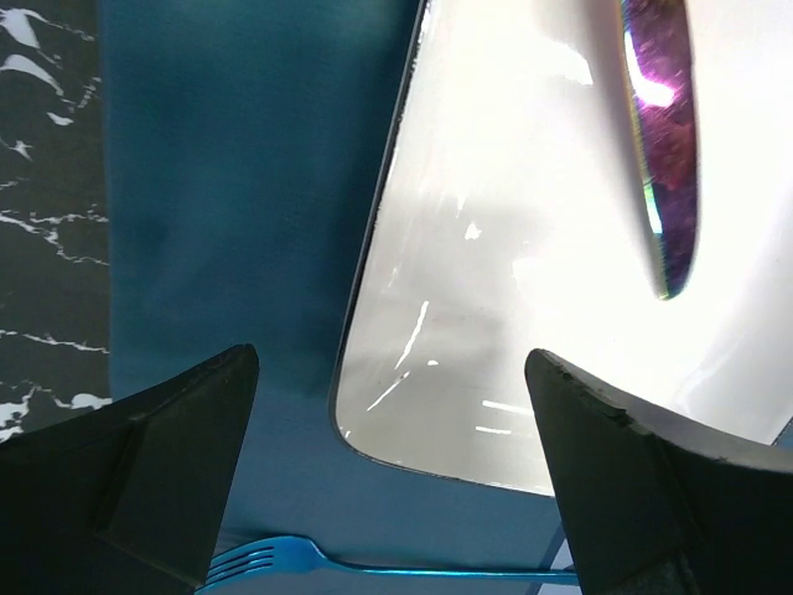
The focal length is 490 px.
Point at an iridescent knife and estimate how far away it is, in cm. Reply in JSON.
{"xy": [657, 24], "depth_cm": 11.9}
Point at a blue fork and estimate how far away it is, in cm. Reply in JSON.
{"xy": [288, 554], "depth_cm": 21.9}
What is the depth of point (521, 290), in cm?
16.0
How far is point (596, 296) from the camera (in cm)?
16.2
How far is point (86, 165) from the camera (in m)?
0.15
